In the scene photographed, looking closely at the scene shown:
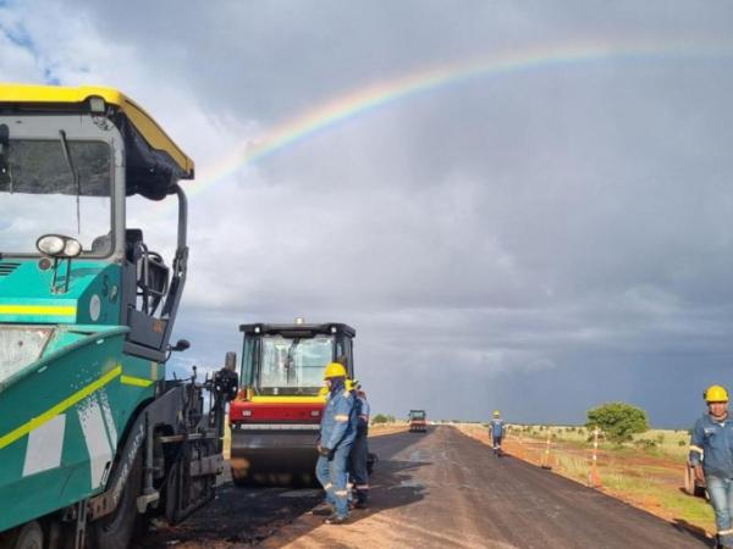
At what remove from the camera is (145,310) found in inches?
260

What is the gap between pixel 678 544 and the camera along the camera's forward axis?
370 inches

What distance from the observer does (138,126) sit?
20.2 ft

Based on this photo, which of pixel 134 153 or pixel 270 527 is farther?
pixel 270 527

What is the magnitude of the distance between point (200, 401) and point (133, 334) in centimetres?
236

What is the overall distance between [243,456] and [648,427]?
51.2 metres

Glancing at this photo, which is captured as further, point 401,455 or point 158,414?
point 401,455

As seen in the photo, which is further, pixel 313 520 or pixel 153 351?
pixel 313 520

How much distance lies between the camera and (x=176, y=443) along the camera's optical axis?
720 centimetres

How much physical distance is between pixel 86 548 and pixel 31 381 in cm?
208

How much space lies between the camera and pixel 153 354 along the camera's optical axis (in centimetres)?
657

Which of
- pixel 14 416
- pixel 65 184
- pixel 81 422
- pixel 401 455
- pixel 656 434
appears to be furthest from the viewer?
pixel 656 434

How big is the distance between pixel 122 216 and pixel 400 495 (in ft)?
30.4

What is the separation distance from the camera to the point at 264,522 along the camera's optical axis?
31.5 ft

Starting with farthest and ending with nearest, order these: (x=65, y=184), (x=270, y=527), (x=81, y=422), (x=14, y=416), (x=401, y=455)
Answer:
(x=401, y=455) > (x=270, y=527) > (x=65, y=184) > (x=81, y=422) > (x=14, y=416)

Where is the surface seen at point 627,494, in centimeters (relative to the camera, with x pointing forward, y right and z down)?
(1592, 548, 463)

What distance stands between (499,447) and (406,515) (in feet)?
61.9

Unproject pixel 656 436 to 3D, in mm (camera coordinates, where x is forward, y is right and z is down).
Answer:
(68125, 26084, 14552)

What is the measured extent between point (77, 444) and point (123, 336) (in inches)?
35.5

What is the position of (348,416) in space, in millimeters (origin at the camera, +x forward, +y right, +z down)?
(10141, -237, 1905)

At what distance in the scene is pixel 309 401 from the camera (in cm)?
1220

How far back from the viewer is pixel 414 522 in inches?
402

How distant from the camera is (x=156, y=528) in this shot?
807 cm
